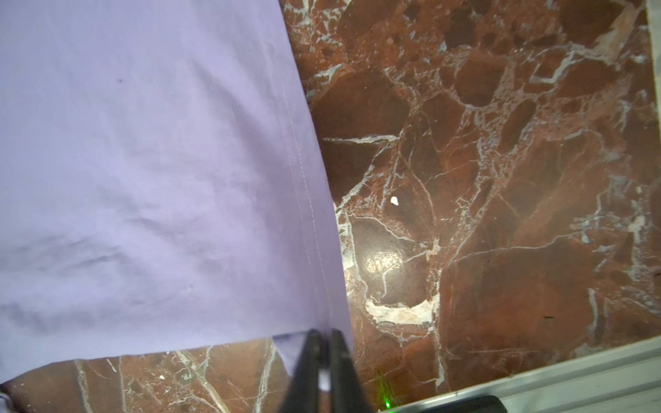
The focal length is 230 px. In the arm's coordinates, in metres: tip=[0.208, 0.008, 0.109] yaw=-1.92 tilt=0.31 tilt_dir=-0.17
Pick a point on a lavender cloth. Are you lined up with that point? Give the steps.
Lavender cloth: at (108, 82)
Going straight down, the gripper lands at: (326, 250)
Error right in the picture ≈ -0.154 m
Error up in the picture ≈ 0.121 m
Picture right, in the arm's axes = (cos(yaw), sin(yaw)) = (cos(-1.92), sin(-1.92)) = (-0.342, -0.940)
Picture up, in the arm's axes = (-sin(yaw), cos(yaw)) = (0.940, -0.342)
Move = error right × picture right + error up × picture up = -0.154 × (-0.342, -0.940) + 0.121 × (0.940, -0.342) = (0.166, 0.103) m
Target = tip + move = (0.208, 0.008) + (0.166, 0.103) = (0.374, 0.111) m
Distance to move = √(0.166² + 0.103²) = 0.195 m
Lined up (within 0.02 m)? 0.195 ≥ 0.02, so no
